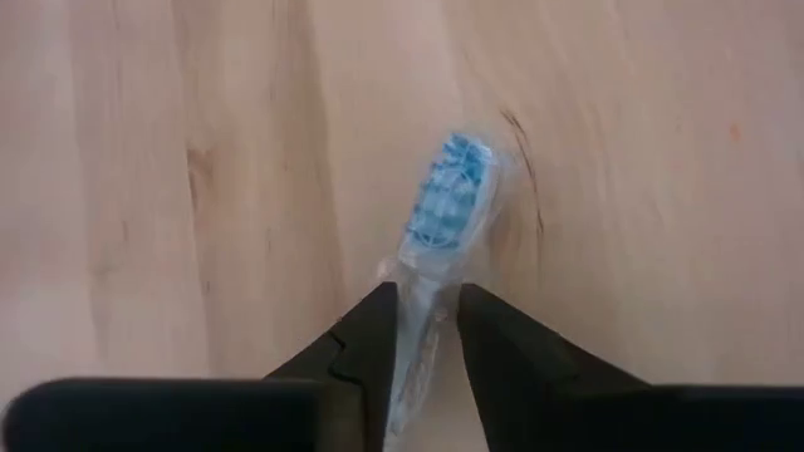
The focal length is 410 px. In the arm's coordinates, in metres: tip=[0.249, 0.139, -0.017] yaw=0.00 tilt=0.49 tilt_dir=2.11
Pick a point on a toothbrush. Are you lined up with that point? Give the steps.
Toothbrush: pixel (442, 206)
Where the gripper would land: (438, 297)
Offset right in the image ≈ 0.004 m
Offset up in the image ≈ 0.023 m
Image right, in the arm's axes = (cos(yaw), sin(yaw)) = (cos(0.00), sin(0.00)) = (1.000, 0.000)
Image up, in the arm's axes = (-sin(yaw), cos(yaw)) = (0.000, 1.000)
Move = offset right × image right + offset up × image up = 0.004 × (1.000, 0.000) + 0.023 × (0.000, 1.000) = (0.004, 0.023) m
Target = tip + move = (0.249, 0.139) + (0.004, 0.023) = (0.253, 0.162) m
Distance to move = √(0.004² + 0.023²) = 0.023 m
Lined up (within 0.02 m)? 0.023 ≥ 0.02, so no
